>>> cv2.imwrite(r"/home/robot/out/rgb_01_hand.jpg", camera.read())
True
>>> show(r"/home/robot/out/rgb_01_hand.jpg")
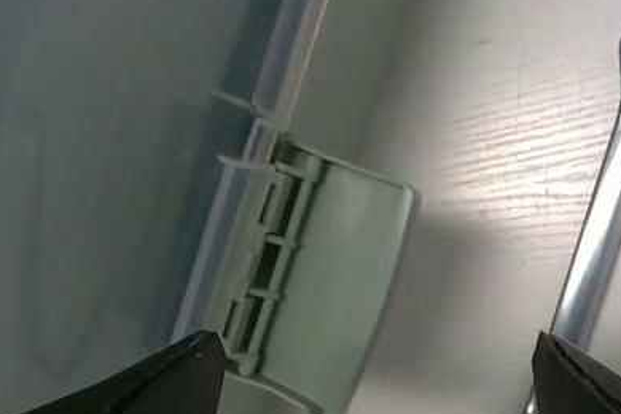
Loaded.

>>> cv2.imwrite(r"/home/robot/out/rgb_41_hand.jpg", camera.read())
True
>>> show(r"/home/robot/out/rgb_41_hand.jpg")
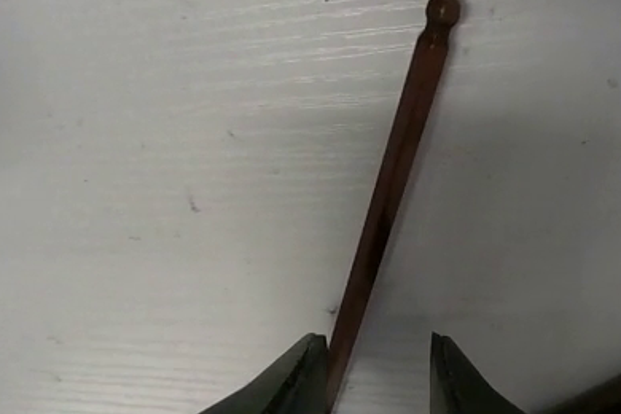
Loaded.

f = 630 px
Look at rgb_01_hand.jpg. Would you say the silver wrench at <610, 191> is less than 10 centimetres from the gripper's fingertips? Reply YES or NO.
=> NO.
